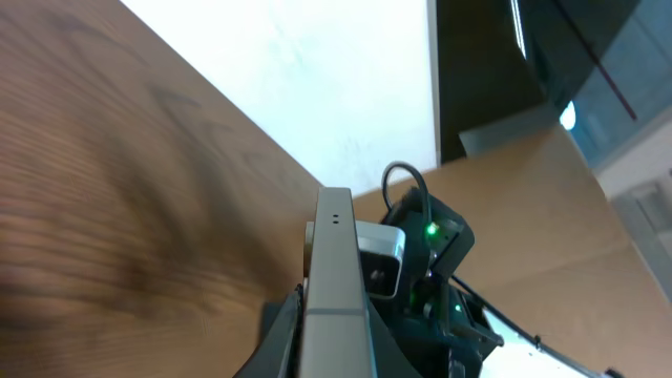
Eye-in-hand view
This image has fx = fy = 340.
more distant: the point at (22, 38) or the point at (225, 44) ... the point at (225, 44)
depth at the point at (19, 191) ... 22 centimetres
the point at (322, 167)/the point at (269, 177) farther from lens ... the point at (322, 167)
